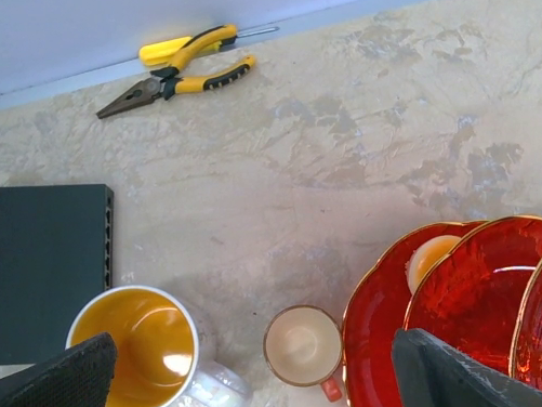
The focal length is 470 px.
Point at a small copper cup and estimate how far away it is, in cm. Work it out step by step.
Location: (303, 338)
Opposite edges: (301, 387), (304, 306)
Apparent span = sqrt((304 - 301)**2 + (387 - 306)**2) = 81 px
Actual span ~ 6.5 cm
Distance = focal length * actual span / apparent span = 470 * 6.5 / 81 = 37.7 cm
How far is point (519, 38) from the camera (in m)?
0.487
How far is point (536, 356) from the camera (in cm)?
19.3
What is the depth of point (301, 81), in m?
0.471
